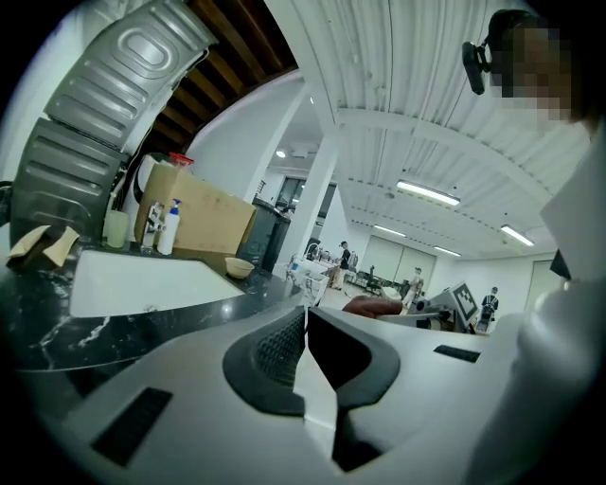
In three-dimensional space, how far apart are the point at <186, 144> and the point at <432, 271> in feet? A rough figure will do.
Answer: I'd say 23 feet.
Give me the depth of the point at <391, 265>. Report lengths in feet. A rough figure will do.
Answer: 14 feet.
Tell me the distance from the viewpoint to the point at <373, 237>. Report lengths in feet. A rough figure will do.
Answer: Roughly 15 feet.
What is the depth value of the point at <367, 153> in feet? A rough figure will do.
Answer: Around 7 feet.
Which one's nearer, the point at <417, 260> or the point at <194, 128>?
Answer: The point at <194, 128>, I think.
